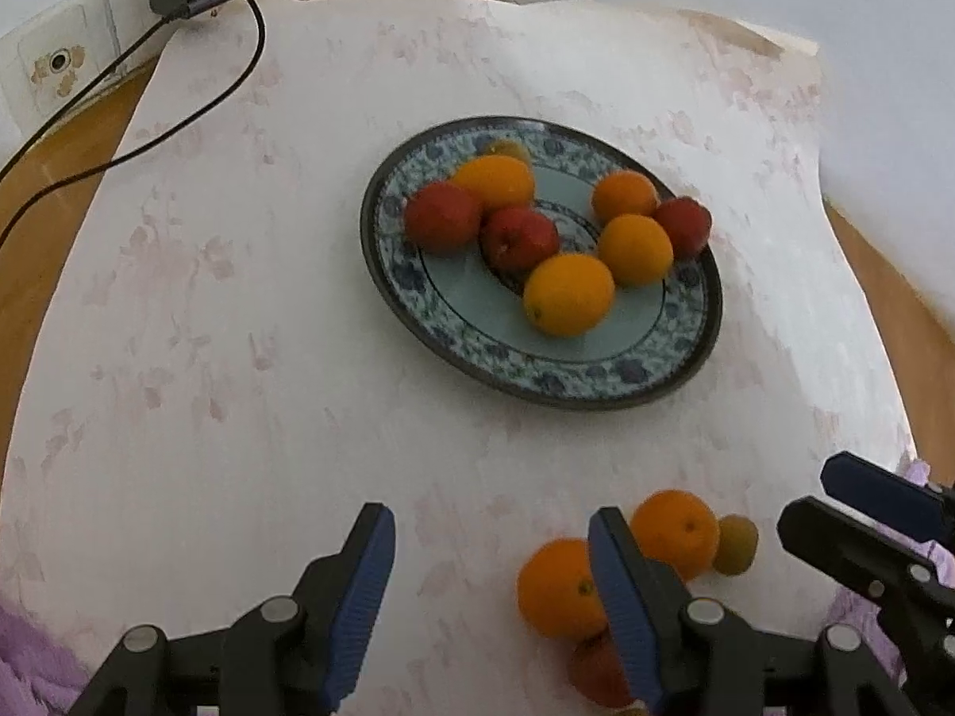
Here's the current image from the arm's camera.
[INFO] the red apple at <518, 237> breadth: 1.3 inches
[INFO] the plate at <656, 338> range from camera: 8.4 inches
